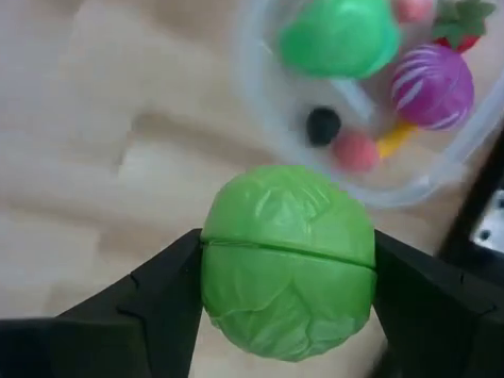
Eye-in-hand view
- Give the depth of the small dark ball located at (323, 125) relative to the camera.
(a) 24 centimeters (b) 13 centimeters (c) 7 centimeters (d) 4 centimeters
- (a) 24 centimeters
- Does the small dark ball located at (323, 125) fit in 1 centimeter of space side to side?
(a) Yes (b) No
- (b) No
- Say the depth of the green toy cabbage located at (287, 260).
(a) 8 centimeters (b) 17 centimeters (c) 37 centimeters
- (a) 8 centimeters
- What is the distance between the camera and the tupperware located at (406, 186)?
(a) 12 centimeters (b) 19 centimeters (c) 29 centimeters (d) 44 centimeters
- (c) 29 centimeters
